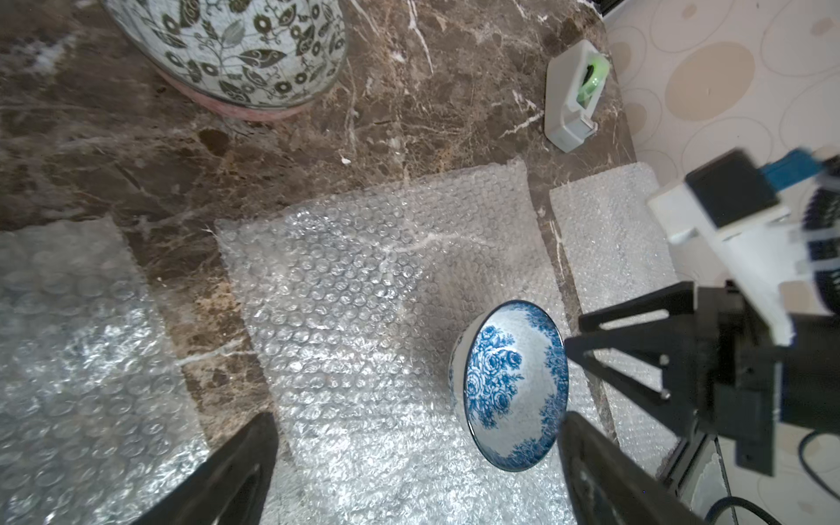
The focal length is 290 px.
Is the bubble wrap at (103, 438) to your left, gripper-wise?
yes
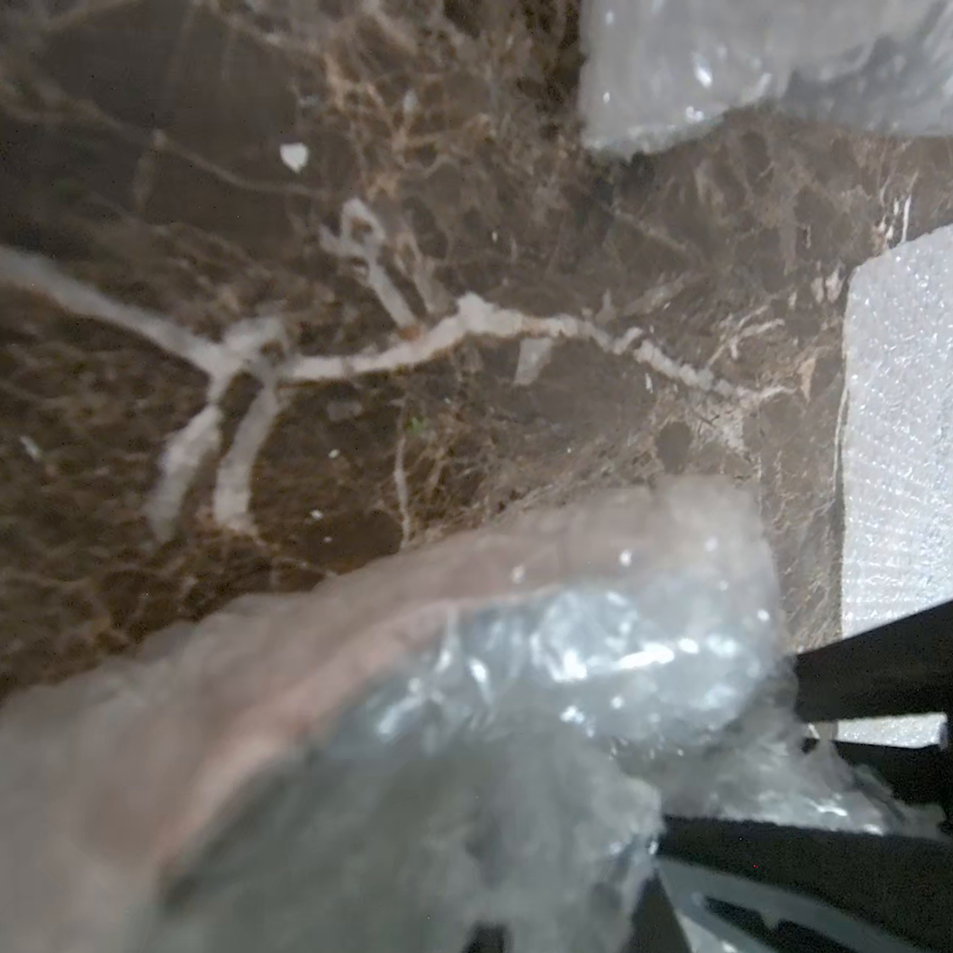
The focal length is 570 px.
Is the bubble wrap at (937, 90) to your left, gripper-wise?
no
